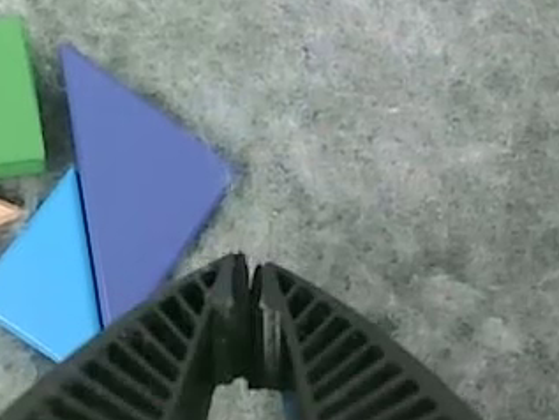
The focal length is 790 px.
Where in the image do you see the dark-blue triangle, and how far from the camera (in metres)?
[136,173], 0.172 metres

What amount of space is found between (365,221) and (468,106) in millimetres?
40

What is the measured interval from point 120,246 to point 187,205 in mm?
16

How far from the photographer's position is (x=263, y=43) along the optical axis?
189mm

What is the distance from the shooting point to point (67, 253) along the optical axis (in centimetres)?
16.7

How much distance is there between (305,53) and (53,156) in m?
0.06

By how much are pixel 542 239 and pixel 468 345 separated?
32mm

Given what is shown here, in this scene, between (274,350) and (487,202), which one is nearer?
(274,350)

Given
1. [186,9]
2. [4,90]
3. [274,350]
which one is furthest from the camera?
[186,9]

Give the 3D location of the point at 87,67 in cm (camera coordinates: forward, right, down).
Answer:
(17.5, -4.2, -3.1)

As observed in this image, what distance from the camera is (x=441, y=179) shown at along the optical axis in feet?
0.62

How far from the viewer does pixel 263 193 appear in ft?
0.60

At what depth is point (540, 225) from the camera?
0.19 m

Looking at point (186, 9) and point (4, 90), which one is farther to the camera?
point (186, 9)

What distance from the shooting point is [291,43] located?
0.19 metres

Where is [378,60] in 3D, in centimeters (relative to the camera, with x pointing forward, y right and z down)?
(19.3, 2.4, -3.7)

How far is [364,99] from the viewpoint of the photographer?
0.624 feet

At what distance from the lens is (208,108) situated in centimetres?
18.4
